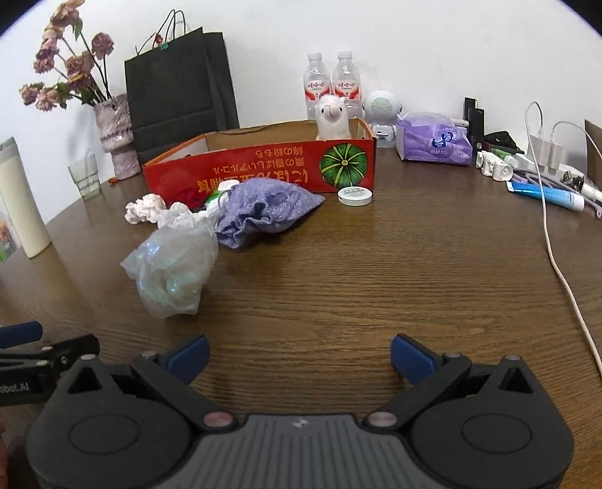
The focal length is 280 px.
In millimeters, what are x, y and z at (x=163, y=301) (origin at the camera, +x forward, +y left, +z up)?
(165, 90, -20)

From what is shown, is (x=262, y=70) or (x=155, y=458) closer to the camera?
(x=155, y=458)

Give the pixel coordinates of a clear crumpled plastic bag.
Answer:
(173, 267)

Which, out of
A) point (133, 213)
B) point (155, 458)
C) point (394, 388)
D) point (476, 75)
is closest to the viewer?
point (155, 458)

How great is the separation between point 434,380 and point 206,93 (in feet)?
2.036

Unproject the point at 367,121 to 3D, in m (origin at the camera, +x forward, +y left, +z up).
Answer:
(0.551, -0.147, 0.335)

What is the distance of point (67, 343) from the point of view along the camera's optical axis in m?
0.127

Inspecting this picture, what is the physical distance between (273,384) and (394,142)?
0.576 m

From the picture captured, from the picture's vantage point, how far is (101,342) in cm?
17.5

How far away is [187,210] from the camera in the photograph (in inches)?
11.10

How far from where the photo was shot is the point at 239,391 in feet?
0.467

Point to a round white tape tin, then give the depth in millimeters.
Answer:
[354, 196], 311 millimeters

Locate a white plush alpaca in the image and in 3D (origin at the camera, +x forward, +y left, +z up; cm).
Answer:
[333,117], at (37.1, -4.7, 23.0)

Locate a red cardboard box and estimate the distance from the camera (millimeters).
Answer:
[263, 166], 328 millimeters

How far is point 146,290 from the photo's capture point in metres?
0.160

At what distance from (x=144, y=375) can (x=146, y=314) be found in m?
0.149

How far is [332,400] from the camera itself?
0.439 ft

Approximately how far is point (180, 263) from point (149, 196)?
22.9cm

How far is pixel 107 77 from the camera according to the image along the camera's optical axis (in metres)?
0.531

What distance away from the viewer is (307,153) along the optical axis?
313 millimetres

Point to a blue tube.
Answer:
(546,194)

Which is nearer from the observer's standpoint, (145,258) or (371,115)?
(145,258)

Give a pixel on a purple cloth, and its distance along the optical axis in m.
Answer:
(263,211), 0.230 m
